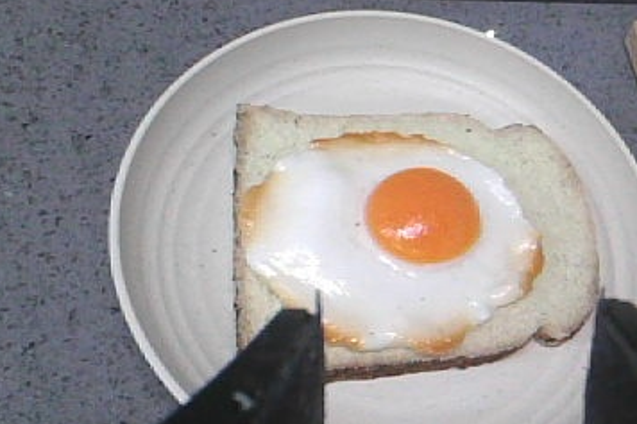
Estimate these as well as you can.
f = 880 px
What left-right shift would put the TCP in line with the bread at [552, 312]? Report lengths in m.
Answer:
right by 0.039
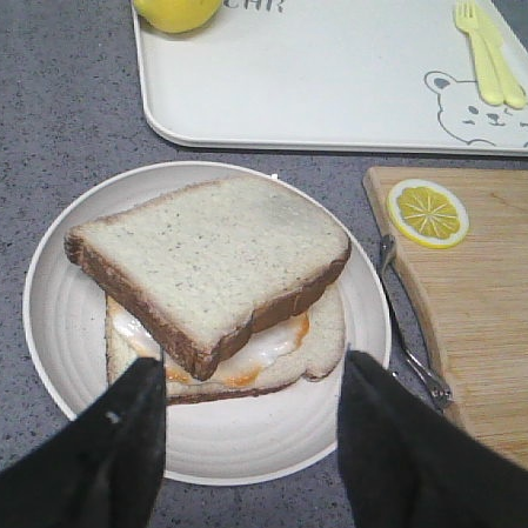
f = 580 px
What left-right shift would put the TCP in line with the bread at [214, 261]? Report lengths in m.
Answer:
left by 0.015
